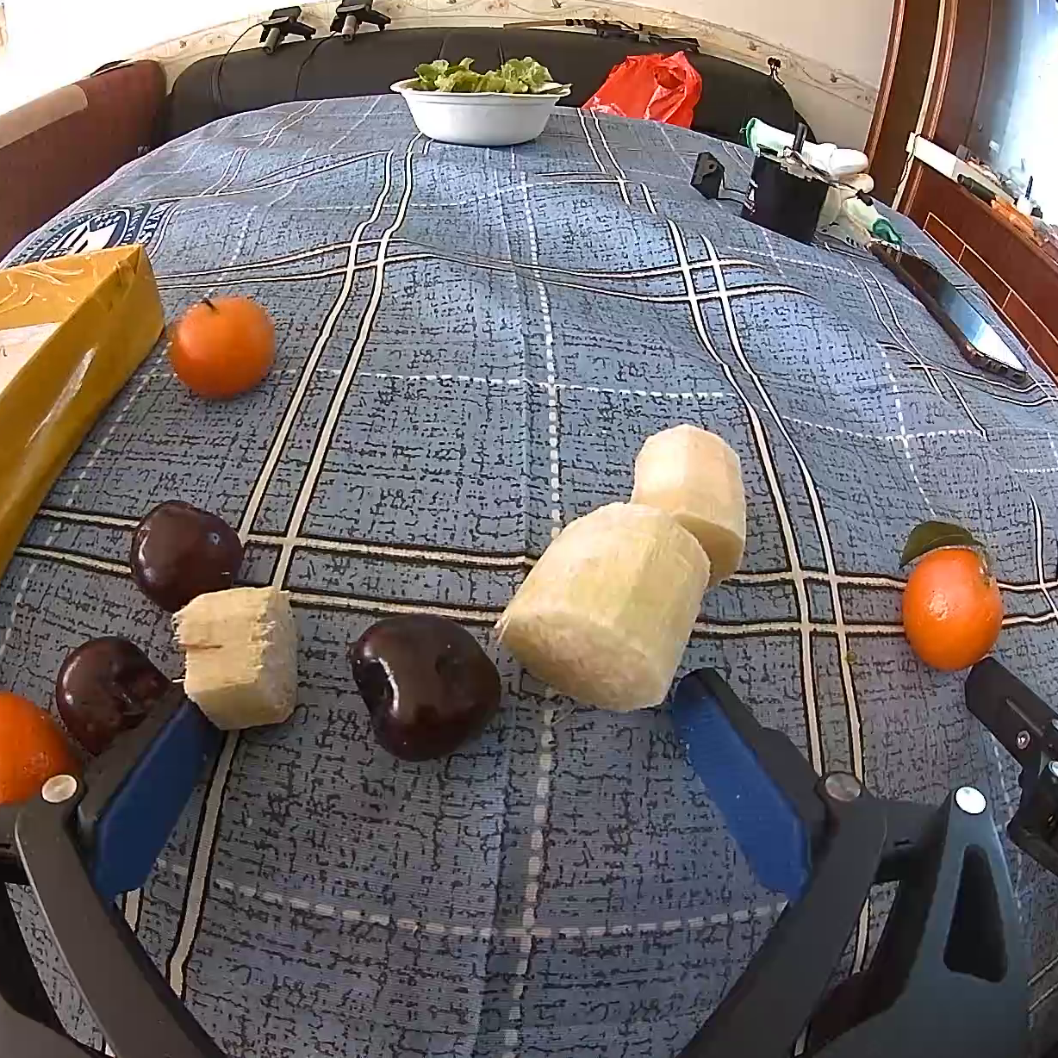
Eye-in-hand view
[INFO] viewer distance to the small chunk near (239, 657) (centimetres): 9
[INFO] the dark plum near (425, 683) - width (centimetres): 3
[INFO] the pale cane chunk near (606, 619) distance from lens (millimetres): 92
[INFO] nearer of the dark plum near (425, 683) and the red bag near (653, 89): dark plum
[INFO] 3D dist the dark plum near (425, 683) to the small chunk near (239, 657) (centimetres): 4
